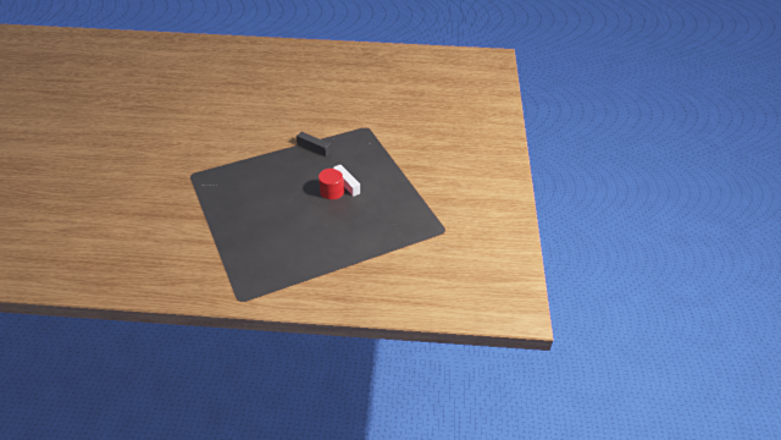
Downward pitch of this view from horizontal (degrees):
44 degrees
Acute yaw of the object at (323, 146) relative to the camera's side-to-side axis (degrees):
33 degrees
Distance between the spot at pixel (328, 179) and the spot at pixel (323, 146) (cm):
11.2 cm
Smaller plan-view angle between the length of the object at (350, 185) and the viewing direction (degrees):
35 degrees
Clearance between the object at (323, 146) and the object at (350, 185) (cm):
5.6 cm
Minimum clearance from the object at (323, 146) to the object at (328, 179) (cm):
7.7 cm
